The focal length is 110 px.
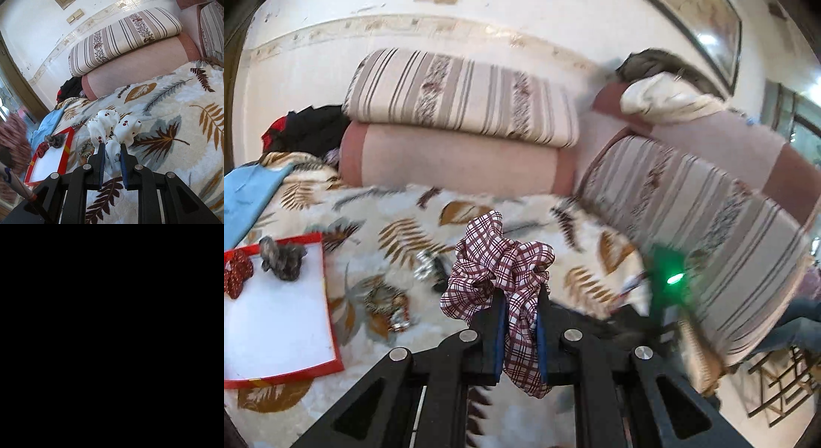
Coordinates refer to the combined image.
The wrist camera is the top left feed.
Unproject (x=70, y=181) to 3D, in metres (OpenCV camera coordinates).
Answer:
(-0.029, 0.047, 0.057)

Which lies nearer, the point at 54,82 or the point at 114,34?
the point at 114,34

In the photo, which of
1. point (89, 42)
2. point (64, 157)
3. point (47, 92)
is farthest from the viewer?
point (47, 92)

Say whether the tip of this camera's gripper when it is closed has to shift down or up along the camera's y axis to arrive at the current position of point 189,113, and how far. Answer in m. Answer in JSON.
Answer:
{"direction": "up", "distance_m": 0.045}

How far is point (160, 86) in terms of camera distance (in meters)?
0.39

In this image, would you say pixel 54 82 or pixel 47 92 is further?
pixel 47 92

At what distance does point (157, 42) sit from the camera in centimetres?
43.9

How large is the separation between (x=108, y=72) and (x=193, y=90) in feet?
1.57

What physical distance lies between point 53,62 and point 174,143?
1248mm

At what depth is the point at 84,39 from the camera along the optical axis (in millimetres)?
633

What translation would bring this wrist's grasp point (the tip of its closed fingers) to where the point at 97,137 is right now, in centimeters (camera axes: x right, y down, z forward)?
(-1.8, -1.3, 0.0)

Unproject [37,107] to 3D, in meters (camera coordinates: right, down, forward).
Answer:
(-1.008, -0.084, 1.185)

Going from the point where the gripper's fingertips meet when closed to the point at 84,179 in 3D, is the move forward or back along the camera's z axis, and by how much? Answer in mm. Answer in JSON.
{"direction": "back", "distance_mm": 64}

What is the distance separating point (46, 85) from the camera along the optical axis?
117.3cm

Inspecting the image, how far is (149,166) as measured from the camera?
18.2 centimetres

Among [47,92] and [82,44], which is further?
[47,92]

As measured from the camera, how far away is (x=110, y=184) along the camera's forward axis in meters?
0.19

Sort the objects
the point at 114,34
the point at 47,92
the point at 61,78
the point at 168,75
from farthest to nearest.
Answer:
1. the point at 47,92
2. the point at 61,78
3. the point at 114,34
4. the point at 168,75

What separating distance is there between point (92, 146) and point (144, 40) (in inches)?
20.56

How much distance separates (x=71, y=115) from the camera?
66.6 centimetres

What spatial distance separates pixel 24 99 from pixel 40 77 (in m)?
0.35

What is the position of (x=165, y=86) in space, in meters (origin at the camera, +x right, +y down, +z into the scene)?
(0.209, -0.101, 0.366)

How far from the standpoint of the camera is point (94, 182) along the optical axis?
6.3 centimetres

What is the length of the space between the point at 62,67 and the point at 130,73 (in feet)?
2.56

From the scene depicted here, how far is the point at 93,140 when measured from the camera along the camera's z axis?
12.8 cm

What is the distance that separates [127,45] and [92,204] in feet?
2.04

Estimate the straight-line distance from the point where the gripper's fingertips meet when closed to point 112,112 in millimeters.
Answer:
50
